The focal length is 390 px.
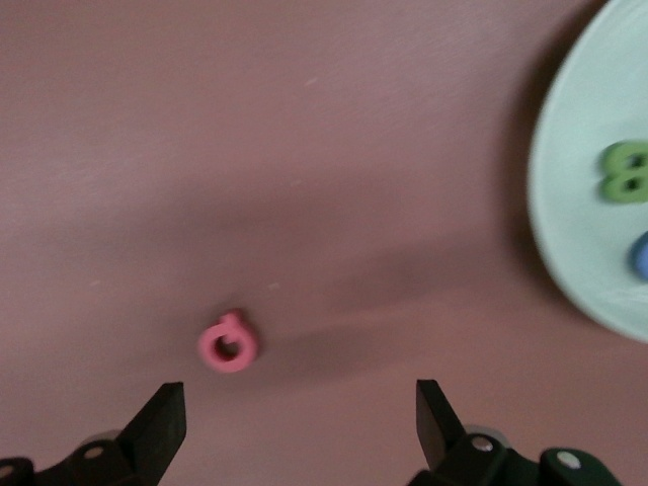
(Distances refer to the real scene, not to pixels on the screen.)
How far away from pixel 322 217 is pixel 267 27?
10.0 centimetres

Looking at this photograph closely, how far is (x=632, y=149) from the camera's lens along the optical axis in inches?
7.66

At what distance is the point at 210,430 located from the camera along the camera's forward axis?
260mm

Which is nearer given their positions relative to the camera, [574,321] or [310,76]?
[310,76]

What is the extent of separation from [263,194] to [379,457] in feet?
0.621

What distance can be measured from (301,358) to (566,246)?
0.162m

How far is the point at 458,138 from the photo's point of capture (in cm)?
20.5

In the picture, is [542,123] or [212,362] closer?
[542,123]

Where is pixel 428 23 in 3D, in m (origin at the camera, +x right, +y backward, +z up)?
(0.050, -0.191, 0.109)

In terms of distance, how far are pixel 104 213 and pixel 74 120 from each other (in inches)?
2.01

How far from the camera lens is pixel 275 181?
0.214 meters

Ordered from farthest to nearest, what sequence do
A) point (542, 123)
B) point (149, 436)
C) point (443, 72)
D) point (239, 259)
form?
point (239, 259)
point (443, 72)
point (542, 123)
point (149, 436)

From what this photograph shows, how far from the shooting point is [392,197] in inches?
8.43

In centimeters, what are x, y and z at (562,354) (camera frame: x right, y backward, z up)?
(14.4, -23.6, -6.7)

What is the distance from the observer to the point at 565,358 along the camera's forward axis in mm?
237

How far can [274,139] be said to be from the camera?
0.683 ft

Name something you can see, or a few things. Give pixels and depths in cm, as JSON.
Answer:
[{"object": "green plate", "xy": [577, 203], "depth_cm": 20.7}, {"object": "red letter", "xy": [228, 343], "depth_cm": 24.1}]

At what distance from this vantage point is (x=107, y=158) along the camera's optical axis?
8.41 inches
